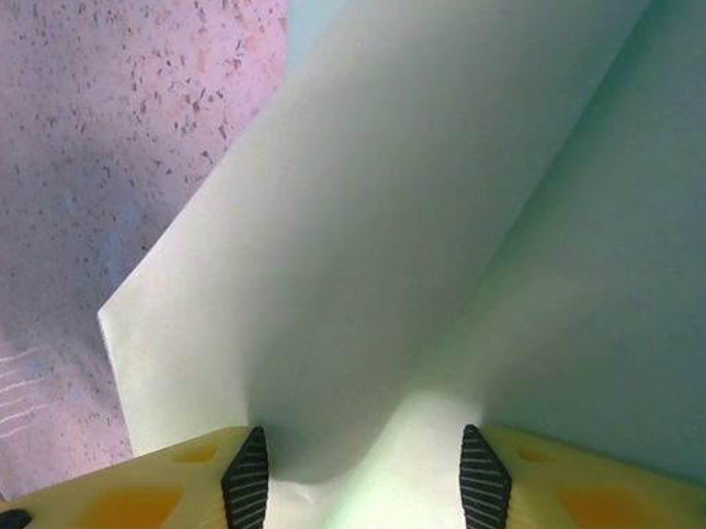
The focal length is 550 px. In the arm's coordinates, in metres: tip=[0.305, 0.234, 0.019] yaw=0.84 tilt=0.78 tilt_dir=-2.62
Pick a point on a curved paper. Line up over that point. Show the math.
Curved paper: pixel (468, 187)
Spot straight below the gripper: (417, 420)
Gap right in the picture ≈ 0.011 m
Gap up in the picture ≈ 0.045 m
Picture right, in the arm's axes = (cos(yaw), sin(yaw)) = (cos(0.84), sin(0.84)) = (0.667, 0.745)
Picture up, in the arm's axes = (-sin(yaw), cos(yaw)) = (-0.745, 0.667)
Move = gap right × picture right + gap up × picture up = 0.011 × (0.667, 0.745) + 0.045 × (-0.745, 0.667) = (-0.026, 0.038) m
Goal = tip + move = (0.305, 0.234) + (-0.026, 0.038) = (0.279, 0.272) m
Length of the move = √((-0.026)² + 0.038²) = 0.046 m
Lined up before moving (within 0.02 m)? 0.046 ≥ 0.02, so no
